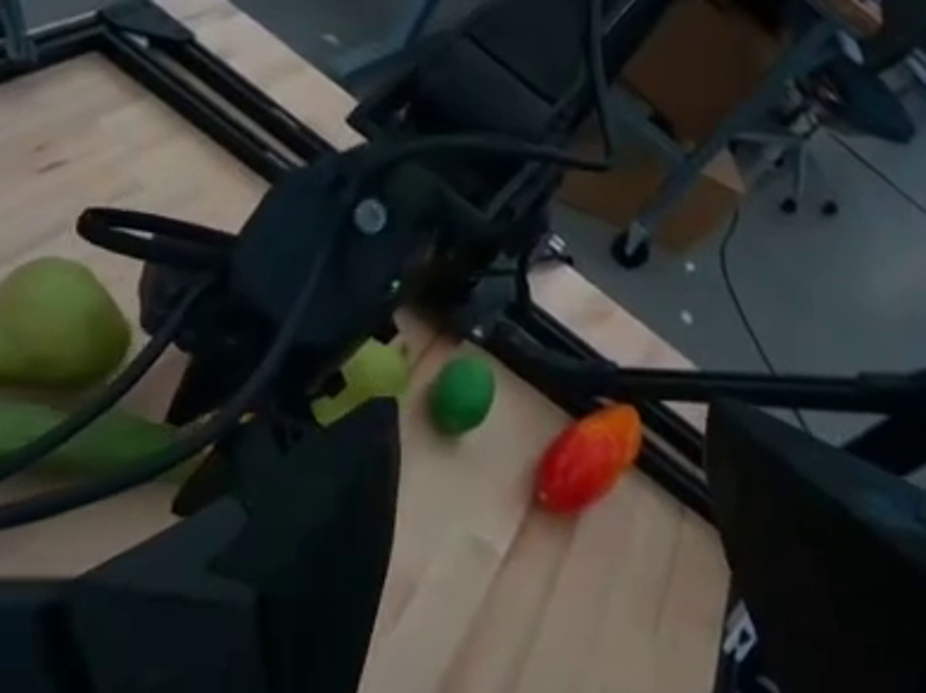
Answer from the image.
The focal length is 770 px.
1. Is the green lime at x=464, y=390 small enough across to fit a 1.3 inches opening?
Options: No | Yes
No
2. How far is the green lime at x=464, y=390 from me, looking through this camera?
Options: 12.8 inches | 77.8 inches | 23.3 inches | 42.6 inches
23.3 inches
